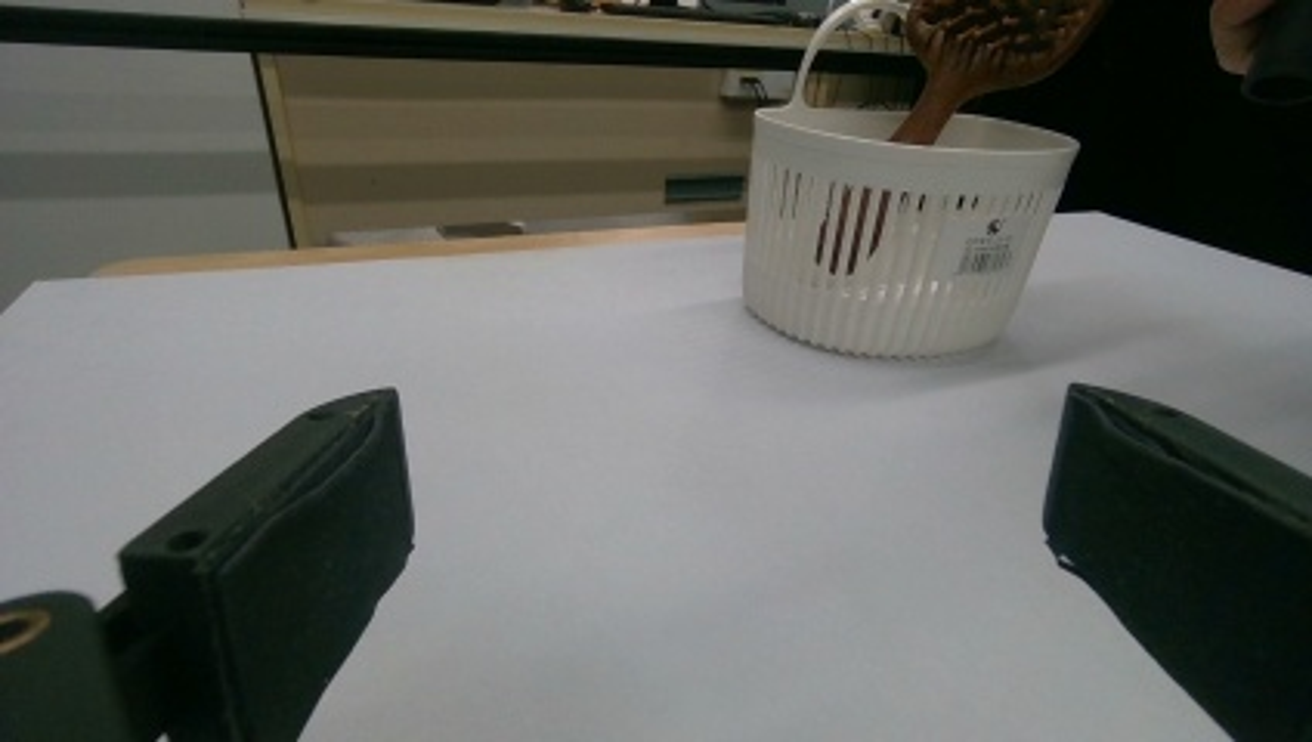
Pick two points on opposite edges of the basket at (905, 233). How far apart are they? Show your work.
Physical span ~ 14.4 cm
Opposite edges: (754, 134), (1037, 244)
Apparent span = sqrt((1037 - 754)**2 + (244 - 134)**2) = 304 px
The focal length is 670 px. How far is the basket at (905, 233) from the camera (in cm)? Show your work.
Depth = focal length * physical span / apparent span = 670 * 14.4 / 304 = 31.7 cm
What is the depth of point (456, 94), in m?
1.30
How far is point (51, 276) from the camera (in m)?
1.15
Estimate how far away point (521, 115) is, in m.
1.37
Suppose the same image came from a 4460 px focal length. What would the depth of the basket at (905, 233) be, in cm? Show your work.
Depth = focal length * physical span / apparent span = 4460 * 14.4 / 304 = 211.3 cm
